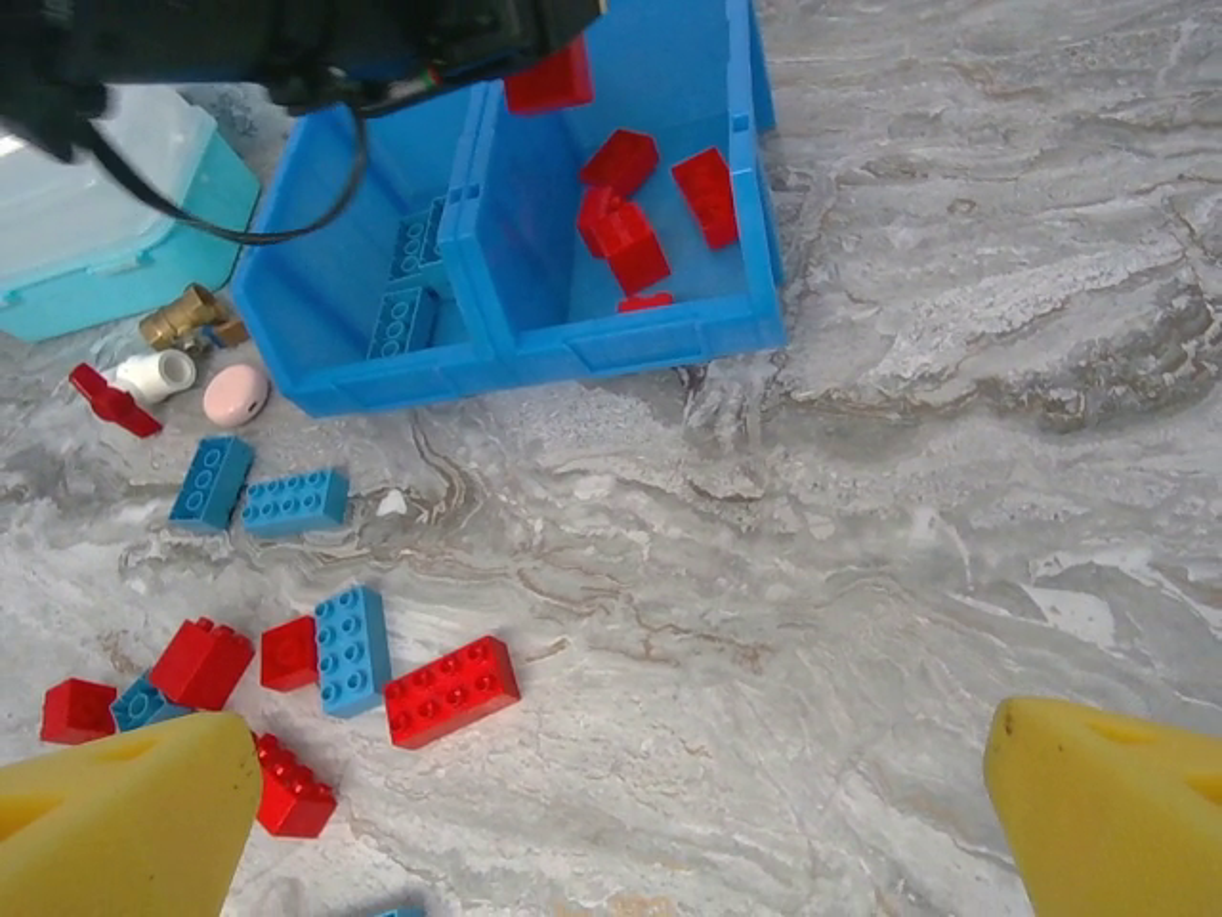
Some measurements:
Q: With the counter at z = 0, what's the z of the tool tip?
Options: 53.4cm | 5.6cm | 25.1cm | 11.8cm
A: 25.1cm
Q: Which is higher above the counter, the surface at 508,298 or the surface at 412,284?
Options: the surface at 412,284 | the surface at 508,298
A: the surface at 508,298
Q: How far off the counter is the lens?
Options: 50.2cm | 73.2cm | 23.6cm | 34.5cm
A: 34.5cm
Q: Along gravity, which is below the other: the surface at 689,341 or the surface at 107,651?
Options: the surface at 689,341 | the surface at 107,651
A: the surface at 107,651
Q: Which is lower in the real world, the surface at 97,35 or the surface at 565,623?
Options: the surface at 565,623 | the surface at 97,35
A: the surface at 565,623
